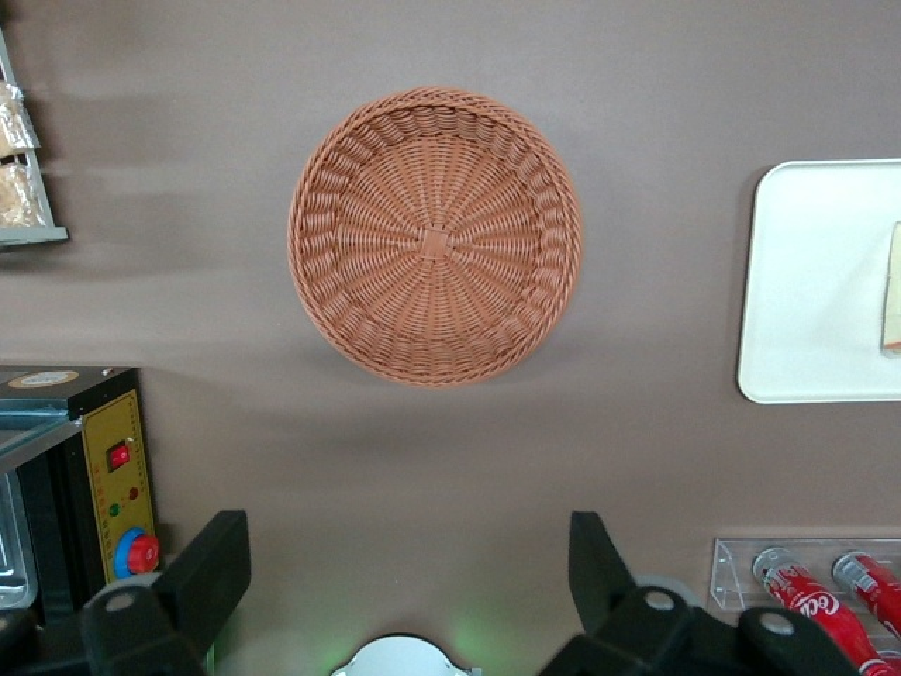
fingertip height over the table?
45.9 centimetres
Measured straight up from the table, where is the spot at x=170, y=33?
0.0 centimetres
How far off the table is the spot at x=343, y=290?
1.5 centimetres
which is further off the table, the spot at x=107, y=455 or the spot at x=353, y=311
The spot at x=107, y=455
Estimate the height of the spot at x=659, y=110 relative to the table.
0.0 centimetres
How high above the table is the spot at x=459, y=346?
2.0 centimetres
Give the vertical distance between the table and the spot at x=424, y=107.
5.0 centimetres
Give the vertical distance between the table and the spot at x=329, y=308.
3.3 centimetres
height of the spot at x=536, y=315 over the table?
4.1 centimetres
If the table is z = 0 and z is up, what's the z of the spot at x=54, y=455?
13.6 centimetres
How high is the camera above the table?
60.6 centimetres
